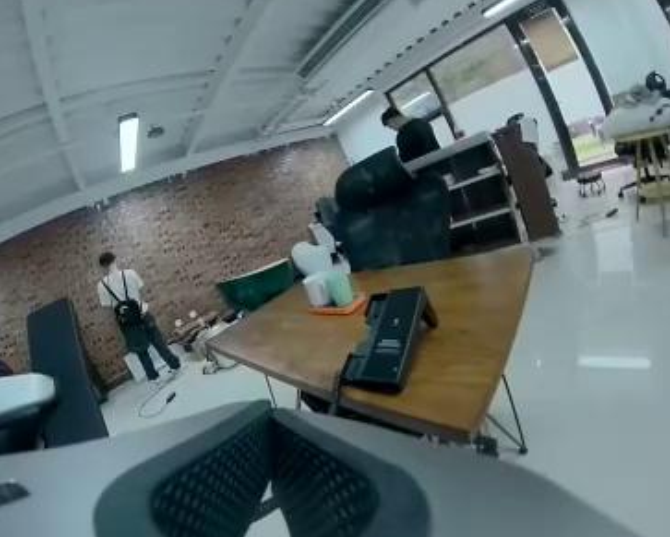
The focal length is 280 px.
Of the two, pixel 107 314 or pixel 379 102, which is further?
pixel 379 102

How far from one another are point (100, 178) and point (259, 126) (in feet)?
8.65

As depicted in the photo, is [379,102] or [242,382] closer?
[242,382]

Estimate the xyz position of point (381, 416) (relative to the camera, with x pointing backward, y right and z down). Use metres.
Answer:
(-0.395, 0.075, 0.217)

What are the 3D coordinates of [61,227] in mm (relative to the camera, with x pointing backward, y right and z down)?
(-2494, -3476, -540)

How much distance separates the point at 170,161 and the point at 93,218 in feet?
4.68

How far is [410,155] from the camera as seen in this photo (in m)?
2.31

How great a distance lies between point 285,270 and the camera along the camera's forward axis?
395.6 centimetres

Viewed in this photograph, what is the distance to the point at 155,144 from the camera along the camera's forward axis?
315.4 cm

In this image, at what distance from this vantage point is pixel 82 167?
2.45 meters

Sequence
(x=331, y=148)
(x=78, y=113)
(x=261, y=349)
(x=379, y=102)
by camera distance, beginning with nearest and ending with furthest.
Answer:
1. (x=261, y=349)
2. (x=78, y=113)
3. (x=379, y=102)
4. (x=331, y=148)

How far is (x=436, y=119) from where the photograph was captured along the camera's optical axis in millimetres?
4417

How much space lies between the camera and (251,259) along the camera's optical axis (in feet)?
14.06

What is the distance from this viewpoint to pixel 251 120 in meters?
3.94

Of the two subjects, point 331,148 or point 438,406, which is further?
point 331,148

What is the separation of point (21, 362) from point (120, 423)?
74.64 inches

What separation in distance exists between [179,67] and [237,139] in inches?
86.56

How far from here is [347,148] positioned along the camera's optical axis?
18.240 feet

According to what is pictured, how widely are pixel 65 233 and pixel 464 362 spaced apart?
423.8 cm

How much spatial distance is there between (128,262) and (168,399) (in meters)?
2.06

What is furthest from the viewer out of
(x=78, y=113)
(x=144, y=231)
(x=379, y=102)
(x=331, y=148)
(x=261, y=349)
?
(x=331, y=148)

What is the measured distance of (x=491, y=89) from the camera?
3.65 m

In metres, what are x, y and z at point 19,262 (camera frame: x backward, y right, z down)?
(-2.089, -3.867, -0.060)
